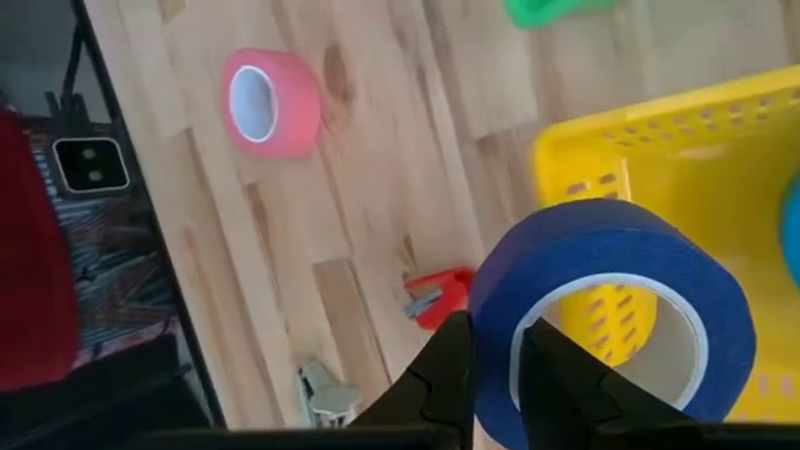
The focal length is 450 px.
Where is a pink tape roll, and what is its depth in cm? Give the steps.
Location: (269, 85)
Opposite edges: (271, 51), (271, 157)
Size in the image = 157 - 51 = 106 px
True size: about 6.1 cm
Distance from the camera = focal length * true size / size in the image = 450 * 6.1 / 106 = 25.9 cm
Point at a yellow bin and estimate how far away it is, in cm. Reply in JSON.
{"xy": [701, 153], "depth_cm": 16.8}
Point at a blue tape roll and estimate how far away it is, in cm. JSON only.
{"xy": [592, 242], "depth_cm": 10.0}
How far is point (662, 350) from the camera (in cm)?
12.9
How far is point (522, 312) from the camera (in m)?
0.102
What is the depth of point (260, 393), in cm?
37.9
